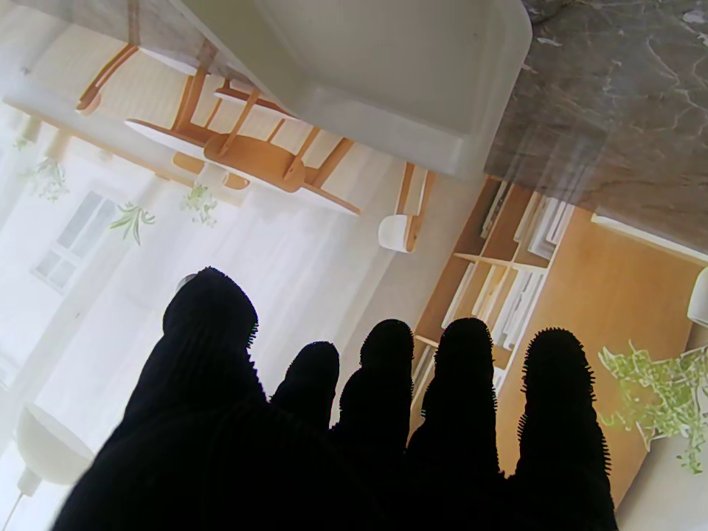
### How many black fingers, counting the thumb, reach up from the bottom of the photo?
There are five black fingers, counting the thumb.

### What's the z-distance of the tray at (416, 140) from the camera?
41 centimeters

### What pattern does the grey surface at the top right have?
It has a marble-like pattern with thin, pale veins.

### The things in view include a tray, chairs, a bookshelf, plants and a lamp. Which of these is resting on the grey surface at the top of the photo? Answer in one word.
Tray

